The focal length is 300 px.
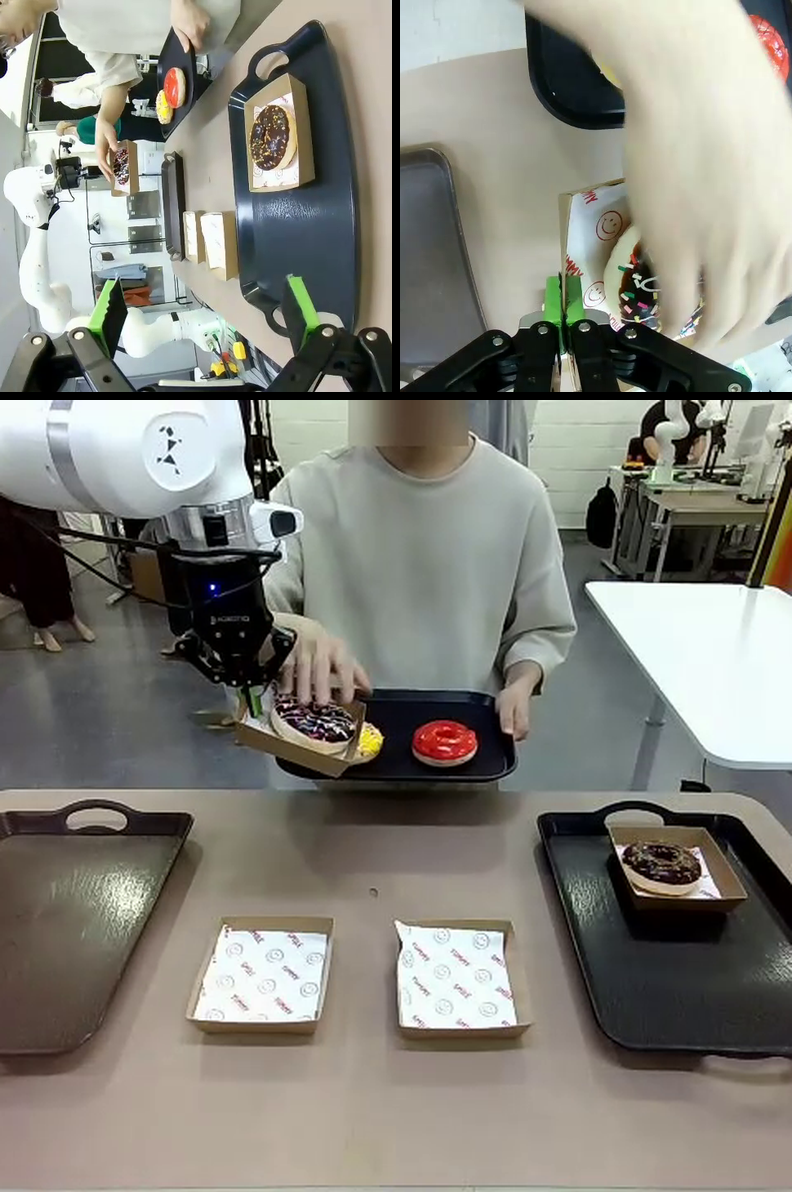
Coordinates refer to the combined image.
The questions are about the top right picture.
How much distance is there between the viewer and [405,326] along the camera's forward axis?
369 millimetres

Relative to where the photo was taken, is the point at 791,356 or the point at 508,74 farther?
the point at 791,356

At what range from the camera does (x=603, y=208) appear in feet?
0.48

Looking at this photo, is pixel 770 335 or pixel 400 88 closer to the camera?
pixel 400 88

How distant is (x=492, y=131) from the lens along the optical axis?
0.34 meters

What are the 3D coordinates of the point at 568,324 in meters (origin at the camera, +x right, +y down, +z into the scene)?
(-0.010, 0.048, 0.105)

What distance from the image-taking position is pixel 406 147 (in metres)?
0.32

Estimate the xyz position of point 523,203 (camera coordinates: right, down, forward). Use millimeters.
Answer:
(-91, 9, 366)

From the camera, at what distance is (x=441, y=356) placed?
39.4cm

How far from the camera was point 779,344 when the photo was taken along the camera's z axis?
0.72m

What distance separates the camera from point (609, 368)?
0.240 feet

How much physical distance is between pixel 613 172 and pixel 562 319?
286mm

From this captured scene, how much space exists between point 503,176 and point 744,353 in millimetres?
604

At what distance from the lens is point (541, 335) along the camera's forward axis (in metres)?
0.09

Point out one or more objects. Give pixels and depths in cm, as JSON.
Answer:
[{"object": "box", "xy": [588, 216], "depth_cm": 14.3}, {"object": "donut", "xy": [635, 287], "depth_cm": 14.5}]

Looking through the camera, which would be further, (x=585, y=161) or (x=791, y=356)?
(x=791, y=356)

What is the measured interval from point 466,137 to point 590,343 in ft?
1.04

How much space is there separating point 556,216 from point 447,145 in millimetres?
167
